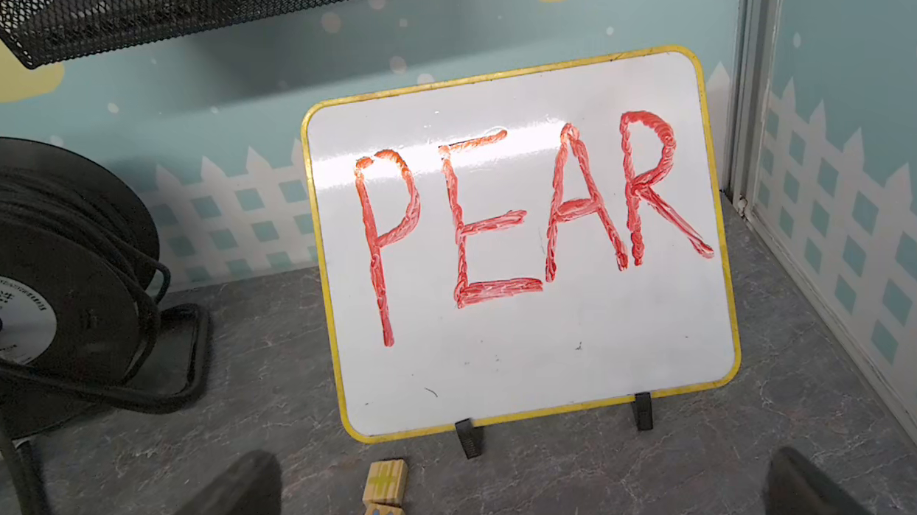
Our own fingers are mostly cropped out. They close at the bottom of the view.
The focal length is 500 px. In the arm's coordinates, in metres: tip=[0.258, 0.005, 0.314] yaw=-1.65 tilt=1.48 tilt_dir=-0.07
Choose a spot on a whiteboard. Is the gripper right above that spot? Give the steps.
Whiteboard: pixel (517, 345)
Spot straight below the gripper: below the image
Gap right in the image: about -0.042 m
Gap up in the image: about 0.256 m
Image right, in the arm's axes = (cos(yaw), sin(yaw)) = (cos(-1.65), sin(-1.65)) = (-0.079, -0.997)
Image up, in the arm's axes = (-sin(yaw), cos(yaw)) = (0.997, -0.079)
Move = gap right * image right + gap up * image up = -0.042 * (-0.079, -0.997) + 0.256 * (0.997, -0.079) = (0.259, 0.022) m
Goal = tip + move = (0.258, 0.005) + (0.259, 0.022) = (0.517, 0.027) m
Distance to move = sqrt(0.259^2 + 0.022^2) = 0.260 m
Lined up (within 0.02 m)? 0.260 >= 0.02, so no
